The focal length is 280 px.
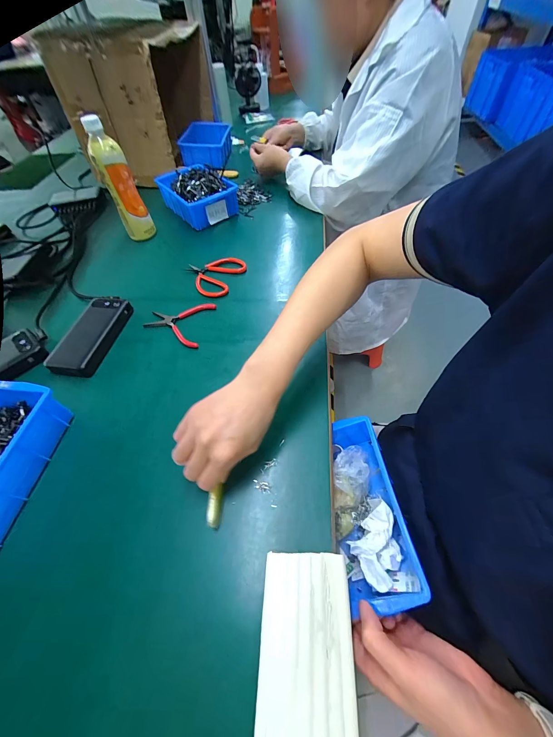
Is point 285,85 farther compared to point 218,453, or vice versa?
point 285,85

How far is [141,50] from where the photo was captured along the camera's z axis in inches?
24.72

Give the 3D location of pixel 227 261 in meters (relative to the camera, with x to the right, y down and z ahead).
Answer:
(-0.101, -0.223, 0.583)

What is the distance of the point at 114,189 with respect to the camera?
23.14 inches

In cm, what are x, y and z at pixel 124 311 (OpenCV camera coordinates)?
(-27.1, -10.1, 49.9)

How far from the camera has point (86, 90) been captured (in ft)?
2.253

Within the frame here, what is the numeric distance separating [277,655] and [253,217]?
2.616 ft

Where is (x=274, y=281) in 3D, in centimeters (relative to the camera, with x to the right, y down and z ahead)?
(-0.5, -17.2, 55.2)

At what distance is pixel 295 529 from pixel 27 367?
1.591 ft

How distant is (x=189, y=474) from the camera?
0.962ft

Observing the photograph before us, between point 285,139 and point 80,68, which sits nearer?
point 80,68

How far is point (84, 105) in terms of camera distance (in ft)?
2.378

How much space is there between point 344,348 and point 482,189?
2.760ft

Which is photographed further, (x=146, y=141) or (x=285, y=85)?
(x=285, y=85)

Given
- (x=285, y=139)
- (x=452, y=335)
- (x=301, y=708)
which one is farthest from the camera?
(x=452, y=335)

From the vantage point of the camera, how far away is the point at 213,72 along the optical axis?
40.76 inches

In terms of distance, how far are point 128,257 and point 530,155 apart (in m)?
0.665

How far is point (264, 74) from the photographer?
51.49 inches

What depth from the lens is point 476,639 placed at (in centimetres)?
25.1

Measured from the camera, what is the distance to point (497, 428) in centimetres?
21.0

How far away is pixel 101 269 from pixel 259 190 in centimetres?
47.1

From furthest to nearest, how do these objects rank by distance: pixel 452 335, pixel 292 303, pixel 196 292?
1. pixel 452 335
2. pixel 196 292
3. pixel 292 303

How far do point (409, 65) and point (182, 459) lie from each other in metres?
0.754
